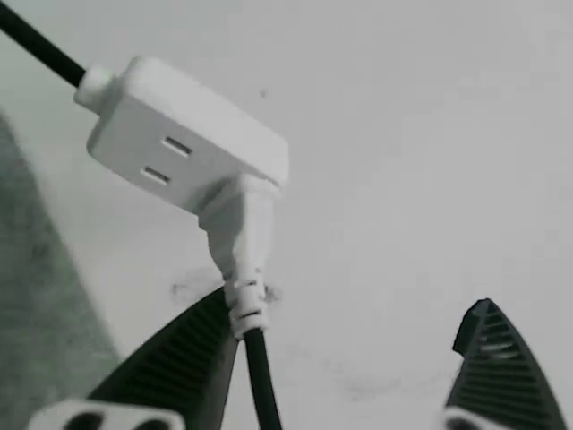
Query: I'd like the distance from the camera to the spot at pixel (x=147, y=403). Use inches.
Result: approx. 3.0 inches
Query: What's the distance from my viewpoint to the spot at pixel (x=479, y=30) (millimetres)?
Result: approx. 287 millimetres
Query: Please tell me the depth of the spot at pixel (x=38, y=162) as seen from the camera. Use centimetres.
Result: approx. 22.7 centimetres
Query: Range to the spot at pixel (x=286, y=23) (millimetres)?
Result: approx. 248 millimetres
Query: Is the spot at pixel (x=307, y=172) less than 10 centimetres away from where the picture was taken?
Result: no
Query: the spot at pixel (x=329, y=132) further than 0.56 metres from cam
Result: no
